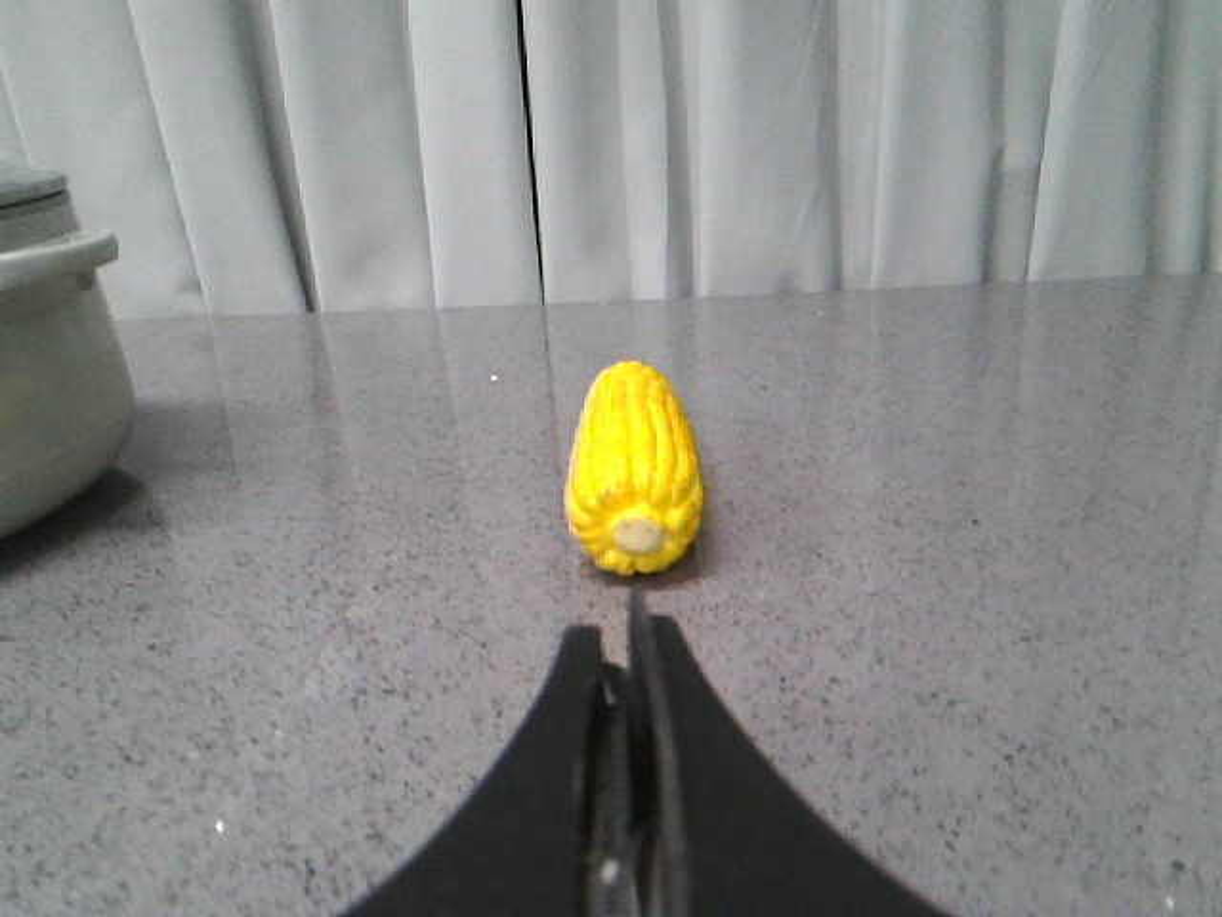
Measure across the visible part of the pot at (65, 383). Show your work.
Real size ~ 13.7 cm
Opposite edges: (66, 191), (66, 499)
Apparent size = 499 - 191 = 308 px
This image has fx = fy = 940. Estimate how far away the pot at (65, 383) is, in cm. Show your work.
Depth = focal length * real size / apparent size = 940 * 13.7 / 308 = 41.8 cm
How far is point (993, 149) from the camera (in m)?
0.71
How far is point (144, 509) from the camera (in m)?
0.43
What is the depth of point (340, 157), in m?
0.74
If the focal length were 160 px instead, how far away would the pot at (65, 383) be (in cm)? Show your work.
Depth = focal length * real size / apparent size = 160 * 13.7 / 308 = 7.1 cm
